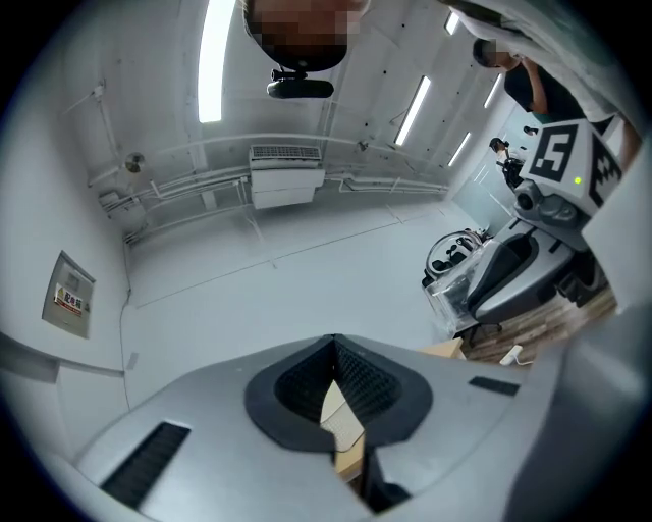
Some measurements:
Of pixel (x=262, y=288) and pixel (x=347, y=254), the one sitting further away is pixel (x=347, y=254).
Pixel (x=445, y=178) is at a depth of 3.8 m.
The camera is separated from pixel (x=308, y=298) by 1.5 m.
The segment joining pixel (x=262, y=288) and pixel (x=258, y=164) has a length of 1.3 m.
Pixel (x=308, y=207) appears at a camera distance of 2.2 m.
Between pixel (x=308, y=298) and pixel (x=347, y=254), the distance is 0.8 m.
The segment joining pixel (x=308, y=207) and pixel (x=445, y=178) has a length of 4.7 m.
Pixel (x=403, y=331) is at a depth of 1.5 m.
